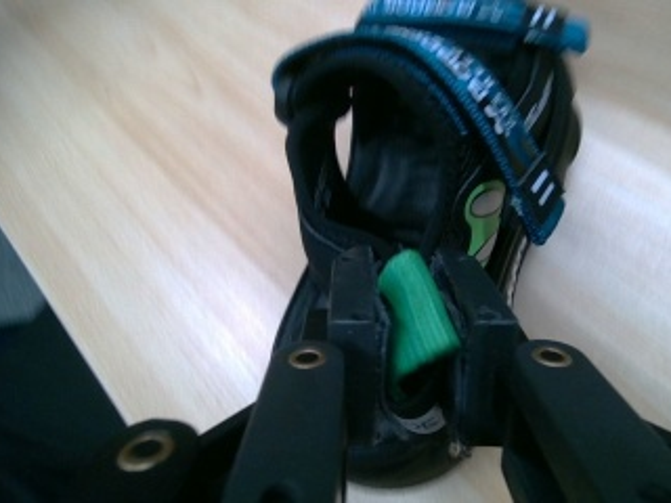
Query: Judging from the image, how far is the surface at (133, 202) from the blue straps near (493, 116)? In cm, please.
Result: about 19.2 centimetres
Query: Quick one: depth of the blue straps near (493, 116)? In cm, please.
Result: about 9.3 centimetres
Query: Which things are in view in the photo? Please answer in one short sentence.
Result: A black shoe with blue straps, a green object, a black gripper and a light wood-patterned surface are in view.
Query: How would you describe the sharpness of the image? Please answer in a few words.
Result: Soft and somewhat blurry
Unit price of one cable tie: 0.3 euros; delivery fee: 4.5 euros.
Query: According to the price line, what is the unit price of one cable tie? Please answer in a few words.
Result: 0.3 euros
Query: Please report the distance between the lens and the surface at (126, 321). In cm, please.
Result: about 20.9 centimetres
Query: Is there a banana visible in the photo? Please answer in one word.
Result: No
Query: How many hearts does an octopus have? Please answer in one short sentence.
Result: An octopus has three hearts.
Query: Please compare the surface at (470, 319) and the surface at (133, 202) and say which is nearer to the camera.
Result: the surface at (470, 319)
